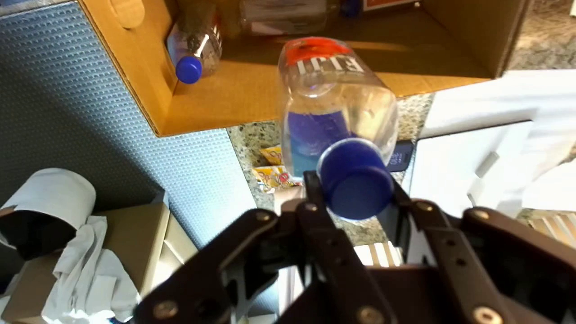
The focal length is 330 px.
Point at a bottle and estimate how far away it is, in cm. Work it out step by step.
Location: (195, 38)
Edges: (166, 44), (221, 39)
Size in the image = sqrt((221 - 166)^2 + (44 - 39)^2) = 55 px
True size ≈ 7.1 cm
Depth = focal length * true size / size in the image = 330 * 7.1 / 55 = 42.6 cm
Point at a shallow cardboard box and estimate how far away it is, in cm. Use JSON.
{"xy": [434, 46], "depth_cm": 42.6}
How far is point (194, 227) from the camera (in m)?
2.235
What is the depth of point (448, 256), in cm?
9.2
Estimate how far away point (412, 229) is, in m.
0.120
